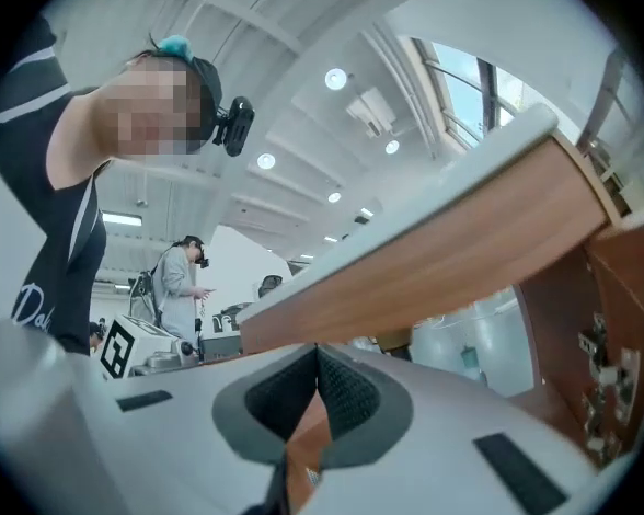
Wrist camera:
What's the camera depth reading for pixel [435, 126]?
Roughly 144.6 in.
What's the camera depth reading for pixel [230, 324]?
Roughly 50.4 in.
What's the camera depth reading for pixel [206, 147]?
Roughly 59.6 in.
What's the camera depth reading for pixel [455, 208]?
Roughly 4.0 in.
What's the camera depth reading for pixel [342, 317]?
Roughly 6.5 in.
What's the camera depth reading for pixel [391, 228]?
Roughly 5.2 in.
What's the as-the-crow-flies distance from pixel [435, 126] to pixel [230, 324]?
Straight line: 261.3 in.
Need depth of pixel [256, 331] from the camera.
Maybe 11.5 in.
